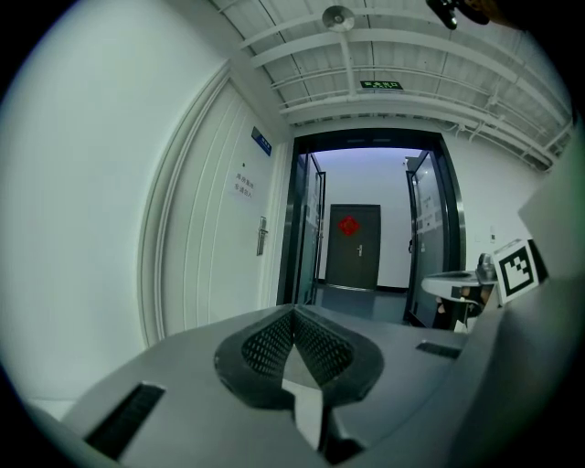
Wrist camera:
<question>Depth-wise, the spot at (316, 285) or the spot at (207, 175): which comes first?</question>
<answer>the spot at (207, 175)</answer>
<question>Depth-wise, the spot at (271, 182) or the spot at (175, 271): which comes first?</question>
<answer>the spot at (175, 271)</answer>
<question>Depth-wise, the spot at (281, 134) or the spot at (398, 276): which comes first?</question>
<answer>the spot at (281, 134)</answer>
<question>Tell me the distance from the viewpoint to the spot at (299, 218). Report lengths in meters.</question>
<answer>around 1.60 metres</answer>
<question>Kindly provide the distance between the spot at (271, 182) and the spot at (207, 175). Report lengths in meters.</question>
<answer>around 0.70 metres</answer>
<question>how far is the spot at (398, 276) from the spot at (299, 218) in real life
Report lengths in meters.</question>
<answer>around 3.26 metres</answer>
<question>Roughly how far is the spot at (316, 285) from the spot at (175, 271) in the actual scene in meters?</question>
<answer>around 1.97 metres</answer>
